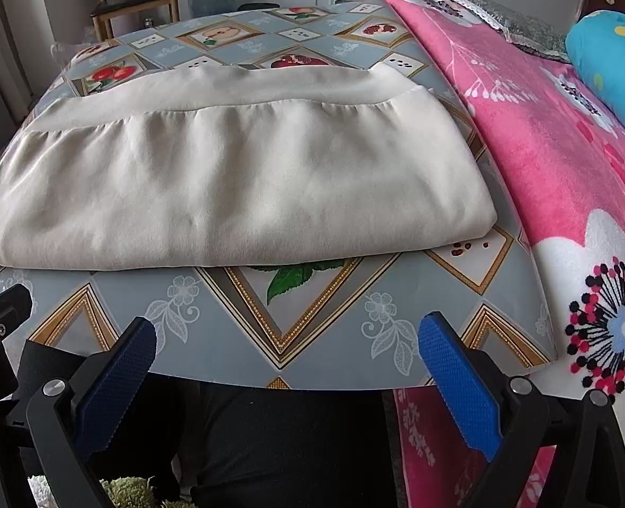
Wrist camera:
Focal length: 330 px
In camera coordinates, the spot at <70, 48> has a depth of 39in.
Of the spot at <219, 71> and the spot at <394, 246>, the one nearer the lens is the spot at <394, 246>.
The range from the camera to the spot at <333, 220> is 9in.
